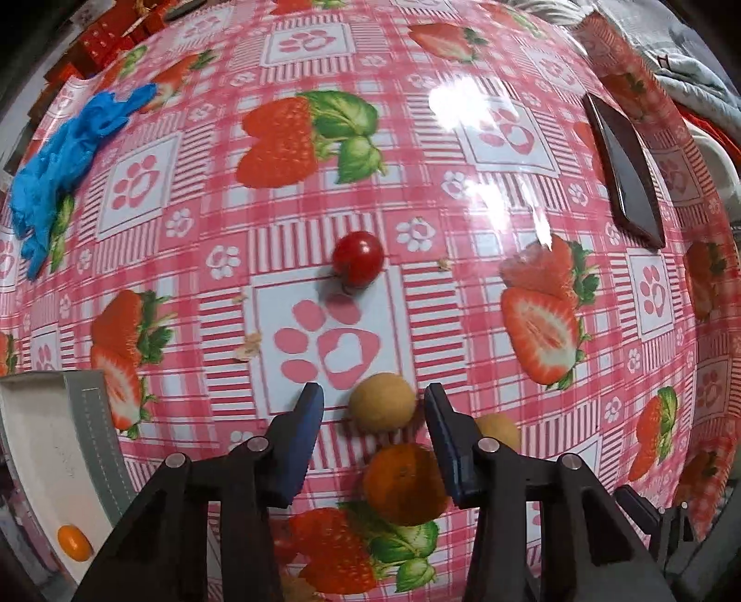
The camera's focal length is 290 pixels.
The real width of the tan round fruit is roughly 2.6 centimeters.
Straight-line distance, the tan round fruit @ (382, 403) to the mandarin @ (403, 484): 3.4 centimeters.
The cherry tomato is roughly 2.3 centimeters across.
